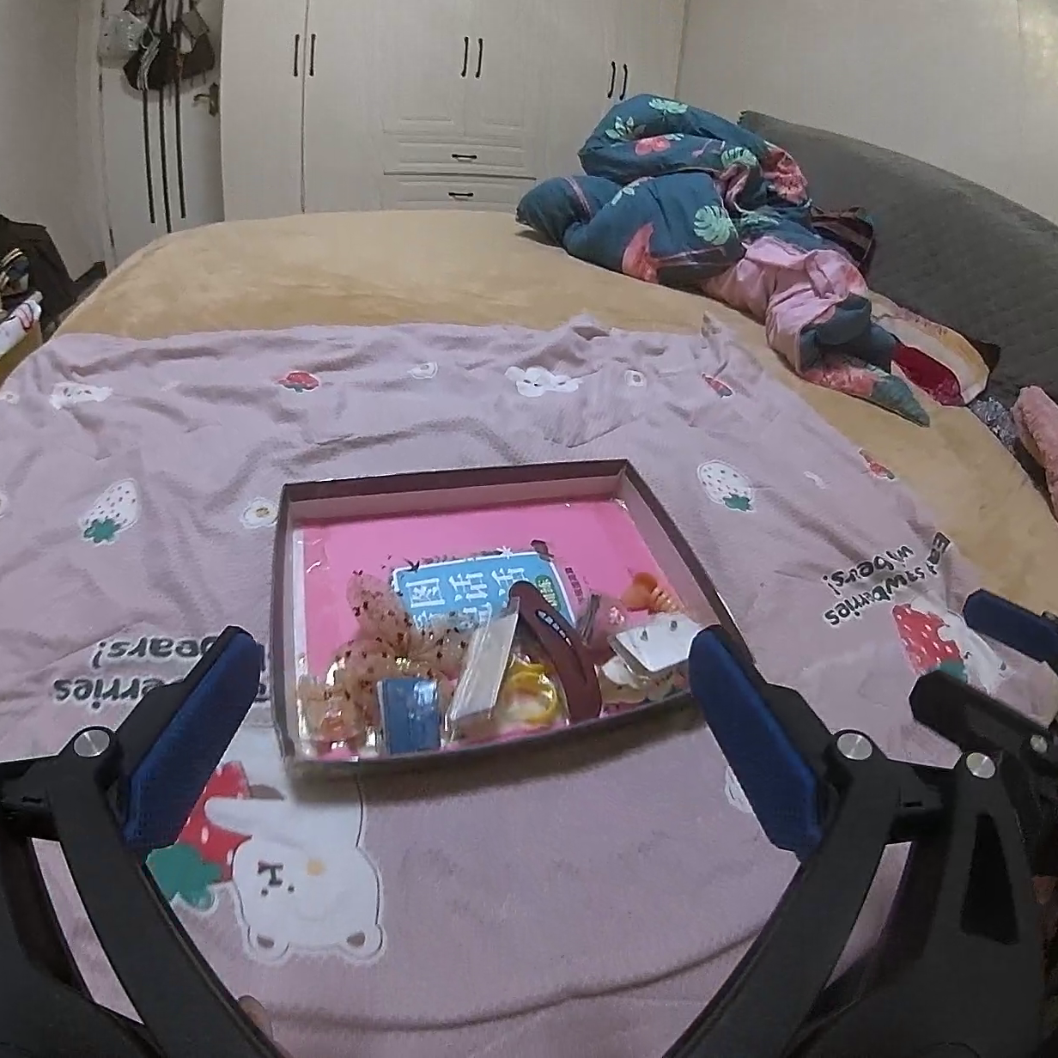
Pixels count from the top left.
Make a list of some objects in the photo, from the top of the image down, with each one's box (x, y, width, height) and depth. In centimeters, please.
- blue floral blanket: [517, 94, 410, 330]; 105.4 cm
- white drawer cabinet: [383, 136, 149, 42]; 218.6 cm
- white drawer cabinet: [381, 174, 152, 38]; 230.4 cm
- shallow open box: [270, 460, 472, 312]; 42.2 cm
- white paper tag: [611, 613, 90, 65]; 31.4 cm
- yellow ring: [503, 665, 57, 62]; 31.2 cm
- small blue box: [378, 678, 63, 76]; 27.1 cm

